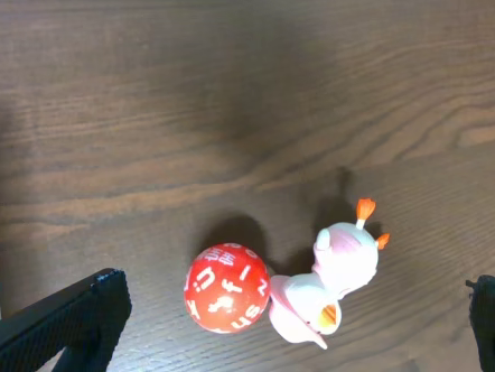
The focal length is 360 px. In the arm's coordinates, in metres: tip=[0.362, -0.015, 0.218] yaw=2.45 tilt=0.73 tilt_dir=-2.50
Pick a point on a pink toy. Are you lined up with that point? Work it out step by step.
Pink toy: at (306, 294)
Going straight down, the gripper lands at: (245, 283)
Offset right in the image ≈ 0.048 m
Offset up in the image ≈ -0.007 m
Image right, in the arm's axes = (cos(yaw), sin(yaw)) = (cos(2.45), sin(2.45)) = (-0.770, 0.638)
Image up, in the arm's axes = (-sin(yaw), cos(yaw)) = (-0.638, -0.770)
Move = offset right · image right + offset up · image up = 0.048 · (-0.770, 0.638) + (-0.007) · (-0.638, -0.770) = (-0.032, 0.036) m
Target = tip + move = (0.362, -0.015) + (-0.032, 0.036) = (0.330, 0.021) m
Distance to move = √((-0.032)² + 0.036²) = 0.048 m
Lined up (within 0.02 m)? 0.048 ≥ 0.02, so no
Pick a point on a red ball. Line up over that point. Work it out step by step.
Red ball: at (226, 289)
Going straight down, the gripper lands at: (245, 283)
Offset right in the image ≈ -0.012 m
Offset up in the image ≈ -0.004 m
Image right, in the arm's axes = (cos(yaw), sin(yaw)) = (cos(2.45), sin(2.45)) = (-0.770, 0.638)
Image up, in the arm's axes = (-sin(yaw), cos(yaw)) = (-0.638, -0.770)
Move = offset right · image right + offset up · image up = -0.012 · (-0.770, 0.638) + (-0.004) · (-0.638, -0.770) = (0.012, -0.005) m
Target = tip + move = (0.362, -0.015) + (0.012, -0.005) = (0.374, -0.020) m
Distance to move = √(0.012² + (-0.005)²) = 0.013 m
Lined up before moving (within 0.02 m)? 0.013 < 0.02, so yes
